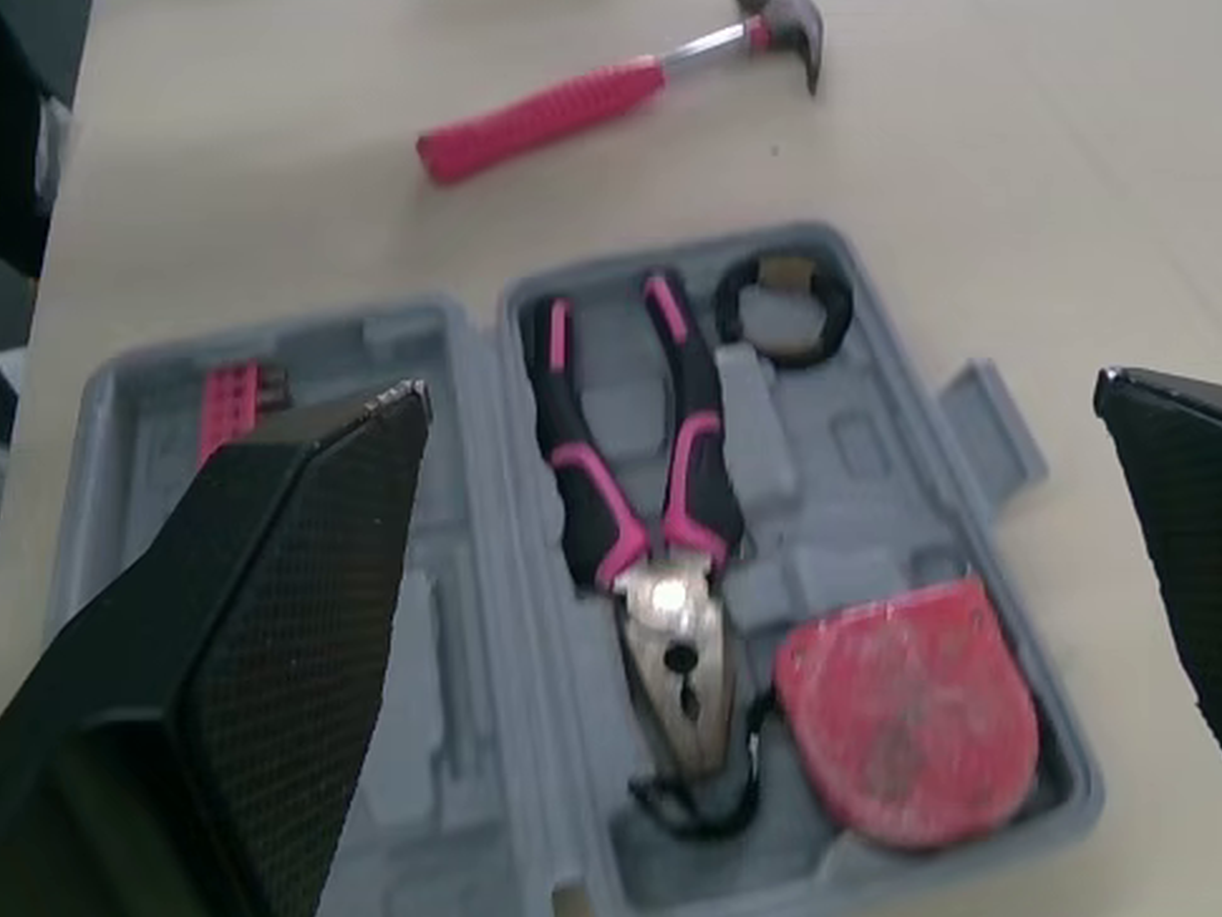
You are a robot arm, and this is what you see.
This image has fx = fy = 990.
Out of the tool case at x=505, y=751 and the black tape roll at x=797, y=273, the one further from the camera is the black tape roll.
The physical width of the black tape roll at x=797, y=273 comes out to 4.4 centimetres.
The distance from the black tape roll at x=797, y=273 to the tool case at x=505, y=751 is 17.3 centimetres.
